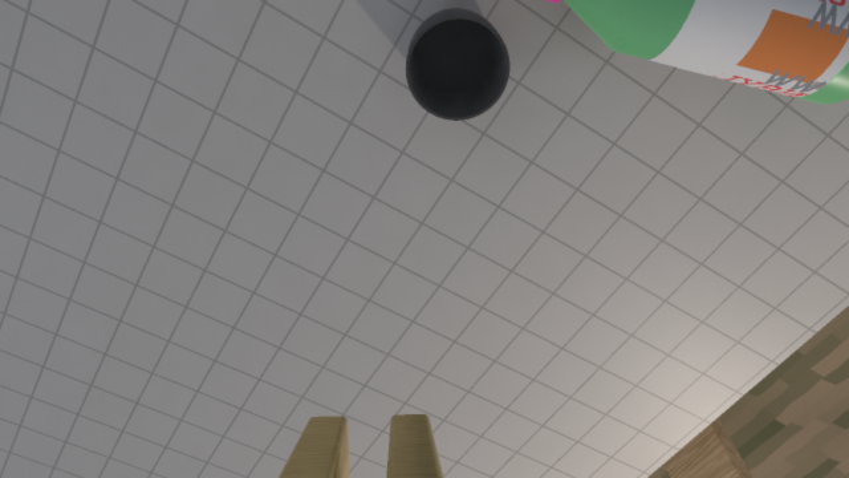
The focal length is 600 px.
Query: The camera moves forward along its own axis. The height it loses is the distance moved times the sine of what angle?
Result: Around 60 degrees.
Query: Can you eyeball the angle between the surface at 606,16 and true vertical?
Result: Around 42 degrees.
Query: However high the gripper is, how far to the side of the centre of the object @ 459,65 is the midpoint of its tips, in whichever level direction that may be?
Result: Around 1.8 inches.
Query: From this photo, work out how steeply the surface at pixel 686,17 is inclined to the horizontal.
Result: Around 12 degrees.
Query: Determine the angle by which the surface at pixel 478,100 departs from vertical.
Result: Around 3 degrees.
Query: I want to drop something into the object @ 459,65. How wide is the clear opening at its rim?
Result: Around 1.7 inches.
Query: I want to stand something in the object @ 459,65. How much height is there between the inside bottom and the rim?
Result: Around 1.3 inches.
